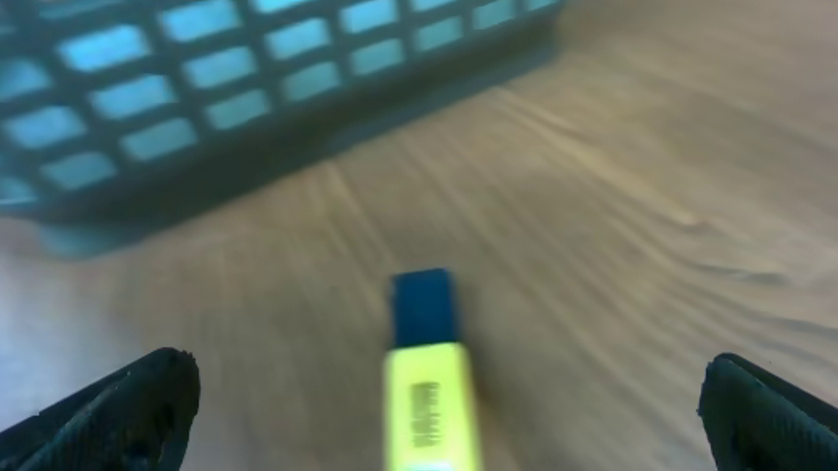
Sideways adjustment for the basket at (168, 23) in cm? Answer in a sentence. I need to move sideways to line up with the basket, and the move is 11.2 cm left.
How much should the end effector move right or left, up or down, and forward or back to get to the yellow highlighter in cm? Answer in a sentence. The hand-frame displacement from the fingertips to the yellow highlighter is 0.7 cm left, 5.5 cm down and 5.0 cm forward.
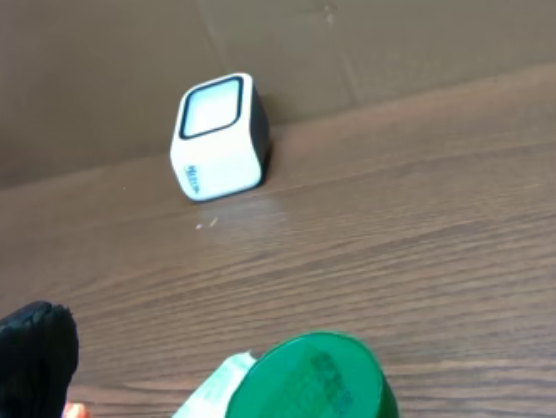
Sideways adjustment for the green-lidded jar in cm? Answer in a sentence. I need to move sideways to line up with the green-lidded jar, and the move is 0.8 cm left.
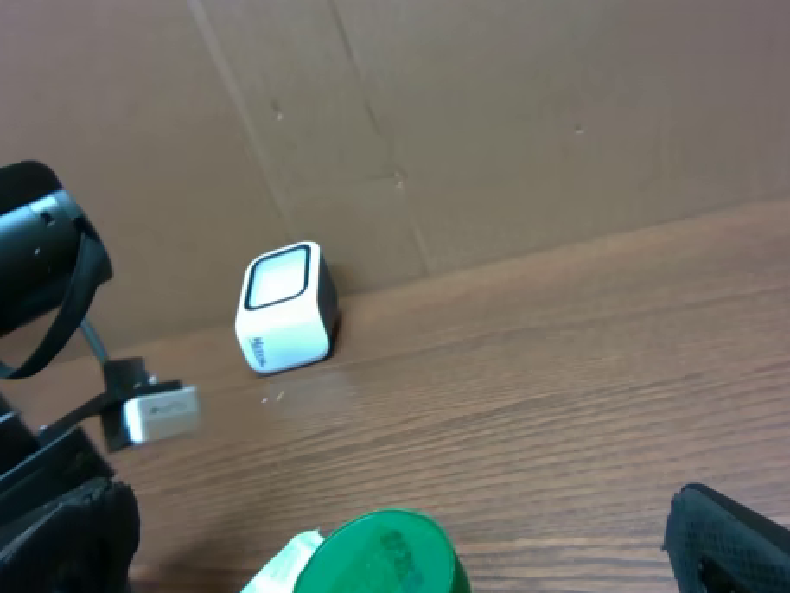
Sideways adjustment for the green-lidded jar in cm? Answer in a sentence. I need to move sideways to line up with the green-lidded jar, and the move is 0.8 cm left.
